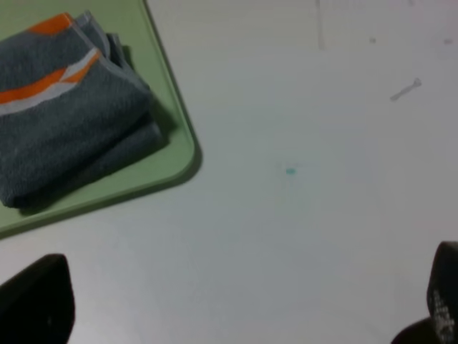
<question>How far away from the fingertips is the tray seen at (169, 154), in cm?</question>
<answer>31.9</answer>
